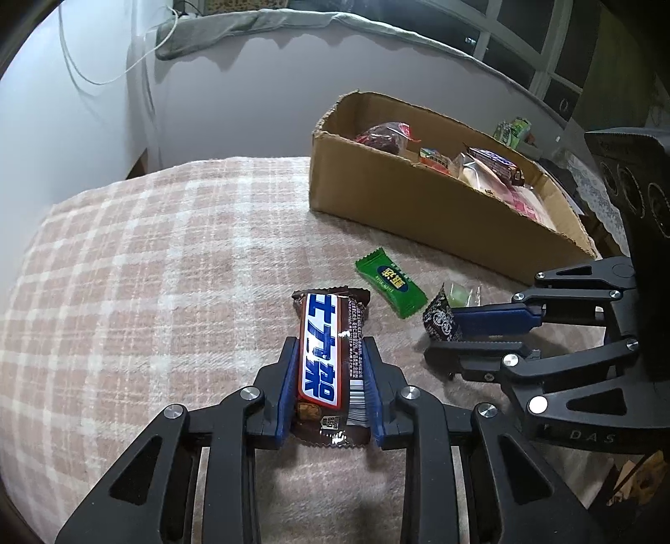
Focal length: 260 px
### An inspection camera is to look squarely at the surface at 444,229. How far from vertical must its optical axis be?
roughly 83 deg

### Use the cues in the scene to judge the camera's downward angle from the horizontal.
roughly 51 deg

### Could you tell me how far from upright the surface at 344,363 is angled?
roughly 83 deg

